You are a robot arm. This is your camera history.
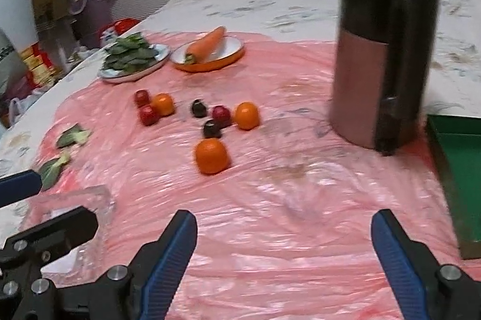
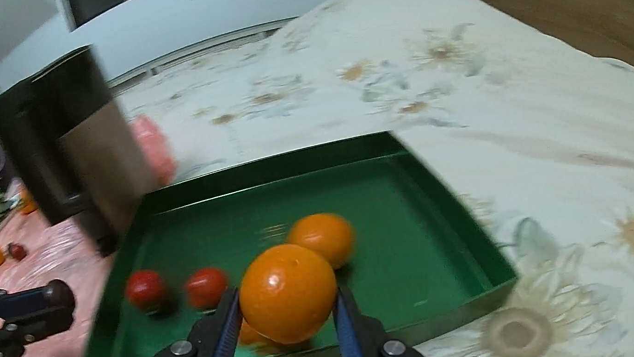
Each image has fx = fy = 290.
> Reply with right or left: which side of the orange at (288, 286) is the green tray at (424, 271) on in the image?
Right.
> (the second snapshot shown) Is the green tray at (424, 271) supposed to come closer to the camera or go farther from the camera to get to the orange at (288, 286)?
Closer.
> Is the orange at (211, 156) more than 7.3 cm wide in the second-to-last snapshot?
No.
